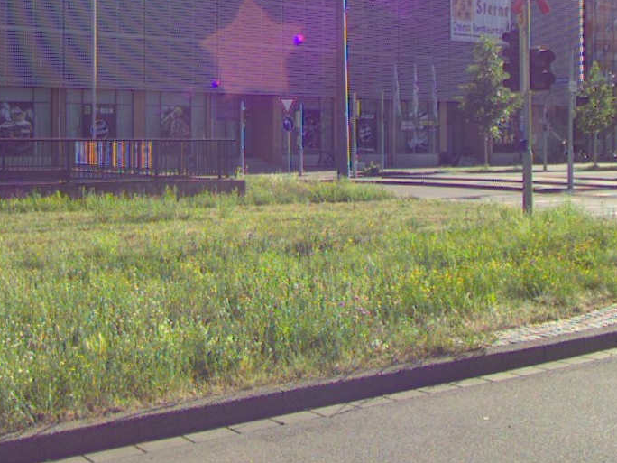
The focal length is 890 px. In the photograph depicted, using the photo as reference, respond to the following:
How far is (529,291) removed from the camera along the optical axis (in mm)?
9105

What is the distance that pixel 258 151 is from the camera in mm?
59712

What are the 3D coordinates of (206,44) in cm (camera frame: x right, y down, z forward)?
(-629, -1111, 5440)

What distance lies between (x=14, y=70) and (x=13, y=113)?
7.68 ft

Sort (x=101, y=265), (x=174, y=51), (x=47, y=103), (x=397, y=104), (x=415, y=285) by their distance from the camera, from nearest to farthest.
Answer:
(x=415, y=285), (x=101, y=265), (x=47, y=103), (x=174, y=51), (x=397, y=104)

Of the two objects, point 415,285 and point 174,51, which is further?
point 174,51

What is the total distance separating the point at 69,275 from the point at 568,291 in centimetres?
477

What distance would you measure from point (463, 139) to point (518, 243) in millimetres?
63642

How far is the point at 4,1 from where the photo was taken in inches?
1768

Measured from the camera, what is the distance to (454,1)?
6927 centimetres

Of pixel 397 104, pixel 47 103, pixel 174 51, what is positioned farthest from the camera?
pixel 397 104

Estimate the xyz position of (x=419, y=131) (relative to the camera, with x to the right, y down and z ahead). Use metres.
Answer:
(7.96, -7.20, 68.65)

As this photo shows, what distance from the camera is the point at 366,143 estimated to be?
214ft

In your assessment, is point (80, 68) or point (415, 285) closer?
point (415, 285)

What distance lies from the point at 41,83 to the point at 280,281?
42439 mm

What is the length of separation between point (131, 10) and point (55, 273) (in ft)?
148

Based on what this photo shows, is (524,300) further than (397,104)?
No

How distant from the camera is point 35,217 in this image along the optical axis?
14.9 m

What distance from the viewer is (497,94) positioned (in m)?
58.1

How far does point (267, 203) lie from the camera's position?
65.4 ft

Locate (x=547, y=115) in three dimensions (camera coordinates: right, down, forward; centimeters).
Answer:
(1936, -957, 7927)

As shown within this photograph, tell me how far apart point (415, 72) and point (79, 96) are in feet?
91.8

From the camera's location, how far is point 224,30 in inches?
2183
